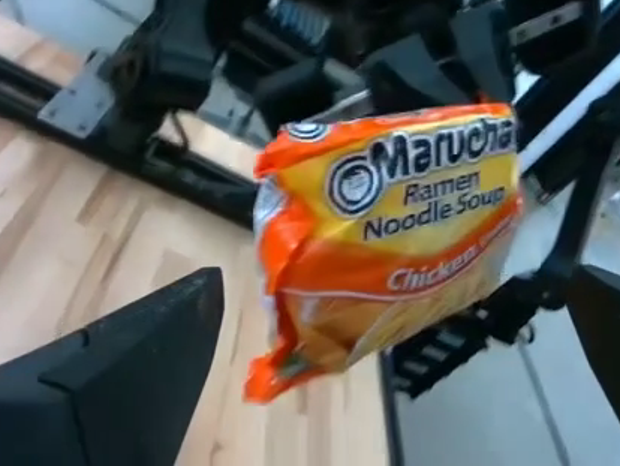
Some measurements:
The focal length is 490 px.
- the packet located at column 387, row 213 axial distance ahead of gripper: 6 centimeters
